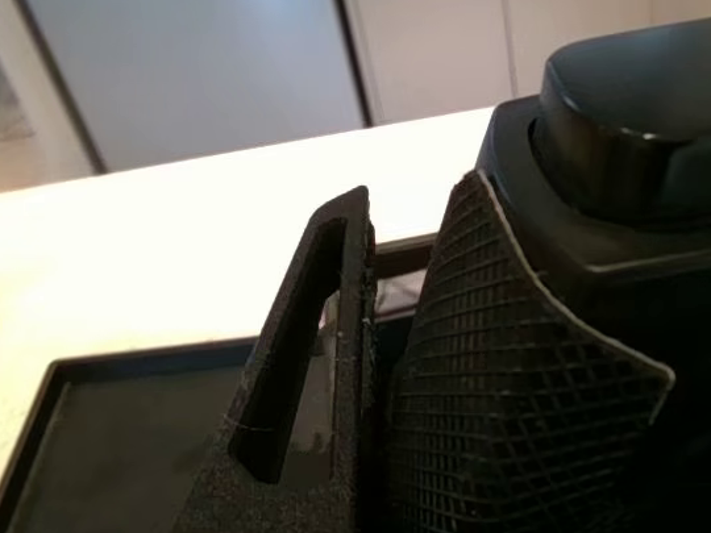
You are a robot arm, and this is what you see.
(1) How far away from the viewer does the flat black tray at (66, 519) sit? A rough figure will do. Answer in a sentence.
Solution: The depth is 0.4 m.
(2) How far away from the viewer does point (491, 67) sit? A rough figure will do. Answer in a sentence.
Solution: The depth is 2.0 m.
(3) How far away from the viewer does point (142, 152) sit? A rough figure will do. Answer in a sentence.
Solution: The depth is 2.0 m.
(4) How far away from the viewer does point (13, 146) sit? A rough figure will do. Answer in a sentence.
Solution: The depth is 2.7 m.
(5) How far away from the viewer does point (71, 46) sit? A rough figure will do. Answer in a sentence.
Solution: The depth is 1.9 m.
